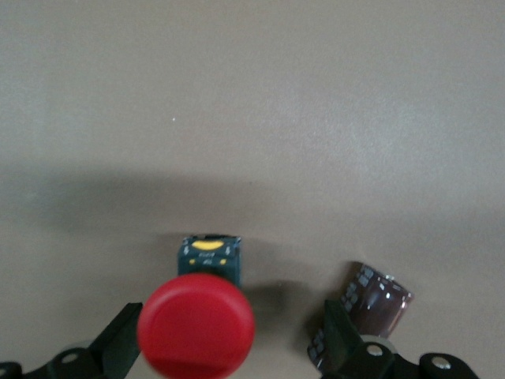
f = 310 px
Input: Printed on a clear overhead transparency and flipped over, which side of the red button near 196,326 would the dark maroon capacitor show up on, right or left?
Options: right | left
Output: left
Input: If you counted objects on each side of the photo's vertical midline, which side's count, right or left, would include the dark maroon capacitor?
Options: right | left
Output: right
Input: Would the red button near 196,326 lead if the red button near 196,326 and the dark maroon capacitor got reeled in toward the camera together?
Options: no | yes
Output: yes
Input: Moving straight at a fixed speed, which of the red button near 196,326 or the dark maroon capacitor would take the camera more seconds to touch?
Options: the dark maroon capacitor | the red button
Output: the dark maroon capacitor
